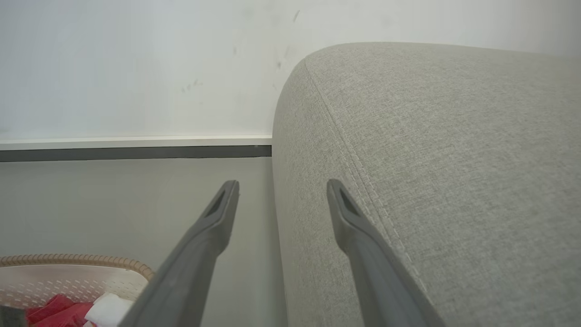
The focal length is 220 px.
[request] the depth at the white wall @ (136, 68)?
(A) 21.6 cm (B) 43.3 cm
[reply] B
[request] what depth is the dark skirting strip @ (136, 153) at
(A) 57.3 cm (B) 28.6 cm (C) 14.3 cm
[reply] A
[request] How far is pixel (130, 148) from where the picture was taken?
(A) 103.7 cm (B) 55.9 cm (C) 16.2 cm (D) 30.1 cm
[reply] B
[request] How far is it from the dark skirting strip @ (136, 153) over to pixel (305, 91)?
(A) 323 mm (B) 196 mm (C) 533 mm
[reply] C
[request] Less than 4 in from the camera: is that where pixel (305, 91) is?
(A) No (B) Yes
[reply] A
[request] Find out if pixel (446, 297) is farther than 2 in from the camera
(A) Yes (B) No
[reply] A
